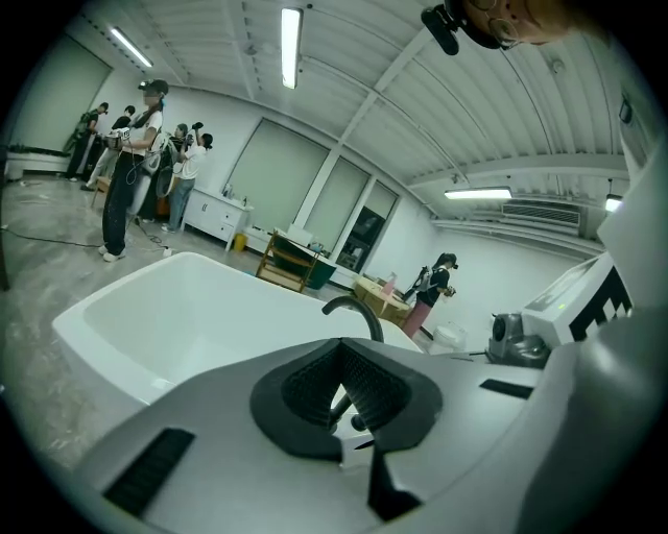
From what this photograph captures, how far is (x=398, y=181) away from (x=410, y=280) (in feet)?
7.991

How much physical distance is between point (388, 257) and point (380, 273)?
1.431 ft

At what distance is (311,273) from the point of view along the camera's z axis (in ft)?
8.186

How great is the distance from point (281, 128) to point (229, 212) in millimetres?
1937

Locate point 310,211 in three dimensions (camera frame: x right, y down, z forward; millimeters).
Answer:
(-486, -1040, 2903)

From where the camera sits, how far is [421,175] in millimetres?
2624

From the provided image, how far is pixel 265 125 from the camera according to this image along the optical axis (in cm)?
228.8

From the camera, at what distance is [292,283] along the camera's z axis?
210.5cm

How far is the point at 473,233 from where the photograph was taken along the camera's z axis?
2.811 meters

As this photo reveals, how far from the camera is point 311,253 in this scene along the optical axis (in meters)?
2.360

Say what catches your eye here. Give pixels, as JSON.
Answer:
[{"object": "spout", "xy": [364, 306]}]

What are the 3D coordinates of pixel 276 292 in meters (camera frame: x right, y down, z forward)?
(-0.322, 0.146, 0.811)

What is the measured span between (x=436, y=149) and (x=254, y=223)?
3341 millimetres

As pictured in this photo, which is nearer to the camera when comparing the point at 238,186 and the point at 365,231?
the point at 238,186

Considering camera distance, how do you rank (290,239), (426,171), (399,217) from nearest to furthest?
(290,239)
(426,171)
(399,217)

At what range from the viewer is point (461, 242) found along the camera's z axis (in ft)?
10.101

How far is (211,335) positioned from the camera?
69.1cm

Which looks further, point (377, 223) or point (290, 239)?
point (377, 223)
